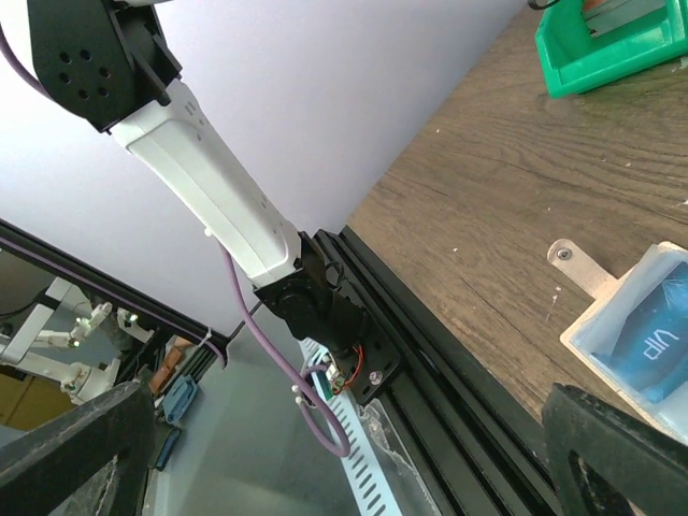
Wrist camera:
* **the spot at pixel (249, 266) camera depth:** 408 mm
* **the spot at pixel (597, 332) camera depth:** 291 mm
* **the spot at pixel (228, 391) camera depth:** 705 mm
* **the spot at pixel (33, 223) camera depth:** 634 mm
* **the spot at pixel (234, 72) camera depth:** 641 mm
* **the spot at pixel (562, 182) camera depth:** 410 mm
